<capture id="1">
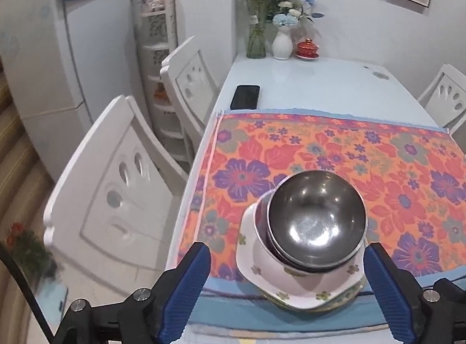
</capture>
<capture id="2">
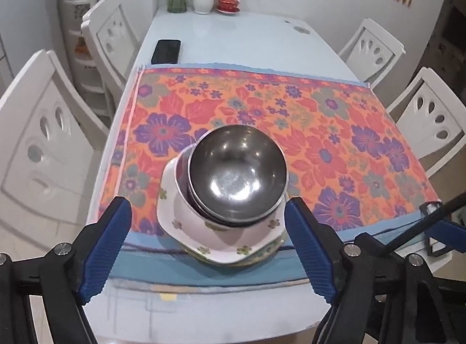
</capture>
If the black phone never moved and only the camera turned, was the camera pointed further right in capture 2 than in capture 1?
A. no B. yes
B
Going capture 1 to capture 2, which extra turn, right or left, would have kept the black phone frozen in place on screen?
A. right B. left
B
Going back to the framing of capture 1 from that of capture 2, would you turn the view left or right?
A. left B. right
A
